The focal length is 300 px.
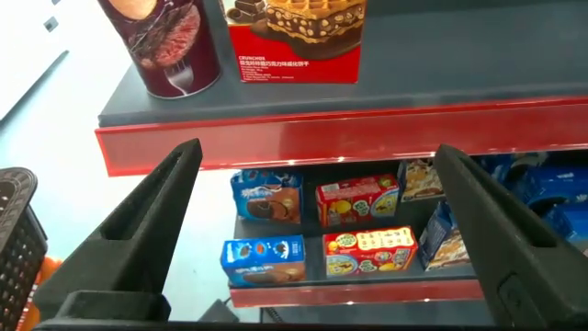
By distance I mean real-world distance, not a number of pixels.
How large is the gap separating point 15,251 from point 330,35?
306mm

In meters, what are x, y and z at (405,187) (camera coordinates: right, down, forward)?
(0.207, 0.033, 0.557)

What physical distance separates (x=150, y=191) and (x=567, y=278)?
114 mm

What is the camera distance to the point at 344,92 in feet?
0.730

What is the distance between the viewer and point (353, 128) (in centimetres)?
21.5

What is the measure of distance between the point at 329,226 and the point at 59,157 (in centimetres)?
163.5

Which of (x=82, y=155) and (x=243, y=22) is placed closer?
(x=243, y=22)

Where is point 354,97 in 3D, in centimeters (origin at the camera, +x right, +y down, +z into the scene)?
(4.3, -5.2, 21.8)

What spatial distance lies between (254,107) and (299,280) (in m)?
0.370

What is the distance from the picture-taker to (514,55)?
24.5 cm

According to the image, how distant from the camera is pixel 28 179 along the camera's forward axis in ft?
0.891

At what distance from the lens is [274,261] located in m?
0.457

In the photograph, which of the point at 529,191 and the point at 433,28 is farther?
the point at 529,191

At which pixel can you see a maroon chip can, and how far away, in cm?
(170,46), 20.4 cm

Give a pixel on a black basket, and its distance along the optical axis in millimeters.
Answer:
(15, 239), 248 millimeters

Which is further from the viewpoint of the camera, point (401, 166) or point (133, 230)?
point (401, 166)

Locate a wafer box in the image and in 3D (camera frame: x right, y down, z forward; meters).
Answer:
[294,37], at (0.000, -0.089, 0.203)

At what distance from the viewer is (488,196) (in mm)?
94

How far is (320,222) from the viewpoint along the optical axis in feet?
1.872

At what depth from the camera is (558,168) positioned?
488 mm
